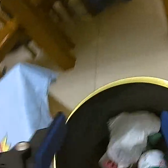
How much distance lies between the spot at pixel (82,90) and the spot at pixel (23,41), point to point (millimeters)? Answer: ~811 mm
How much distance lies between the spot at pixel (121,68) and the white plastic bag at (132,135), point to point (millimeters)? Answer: ~606 mm
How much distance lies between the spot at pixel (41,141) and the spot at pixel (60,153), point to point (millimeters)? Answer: ~193 mm
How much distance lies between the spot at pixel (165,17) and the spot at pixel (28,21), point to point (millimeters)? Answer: ~844 mm
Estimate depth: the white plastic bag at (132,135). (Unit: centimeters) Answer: ~30.7 cm
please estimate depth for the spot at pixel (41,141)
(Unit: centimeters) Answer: ~8.6 cm
